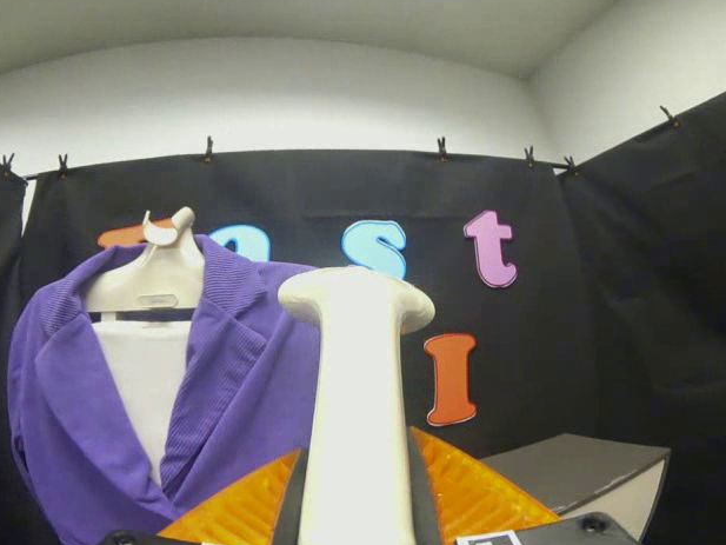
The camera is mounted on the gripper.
[INFO] distance from camera to the white panel seen at column 144, row 381: 34.3 cm
[INFO] distance between the white panel seen at column 144, row 381 and the purple jacket seen at column 232, row 405: 10.3 cm
[INFO] range to the grey box-like block seen at column 597, row 482: 48.0 cm
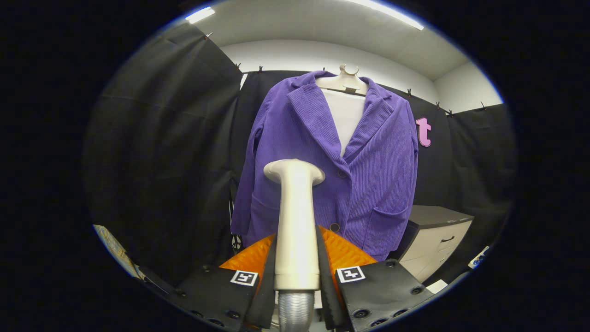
[INFO] distance from camera to the purple corduroy jacket seen at column 364, row 170: 29.0 cm
[INFO] distance between the cream garment steamer seen at column 295, row 217 and the white inner panel seen at column 347, row 118: 29.3 cm
[INFO] range to the cream garment steamer seen at column 295, row 217: 12.4 cm
